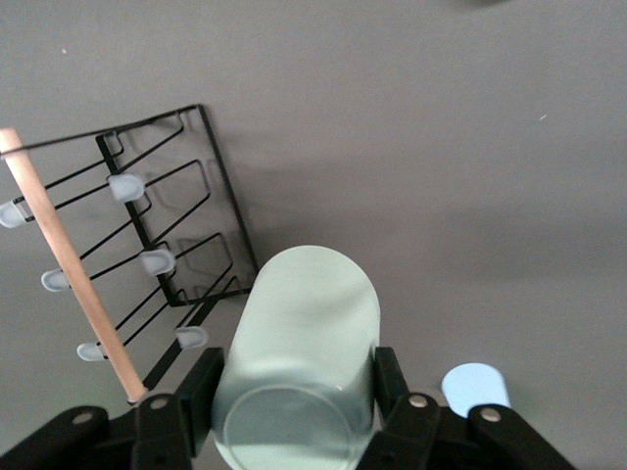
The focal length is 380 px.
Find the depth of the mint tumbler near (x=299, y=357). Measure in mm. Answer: 124
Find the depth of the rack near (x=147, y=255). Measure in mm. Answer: 300
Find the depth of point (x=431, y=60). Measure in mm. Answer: 354
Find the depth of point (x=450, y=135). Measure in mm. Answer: 377
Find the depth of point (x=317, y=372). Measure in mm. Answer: 121
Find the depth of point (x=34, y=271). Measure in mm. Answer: 515
